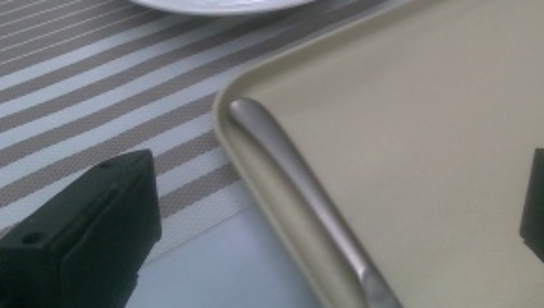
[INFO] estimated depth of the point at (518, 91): 21.1 cm.
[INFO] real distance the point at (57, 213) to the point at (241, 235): 11.5 cm.
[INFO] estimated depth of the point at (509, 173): 18.5 cm.
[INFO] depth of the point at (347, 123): 20.6 cm.
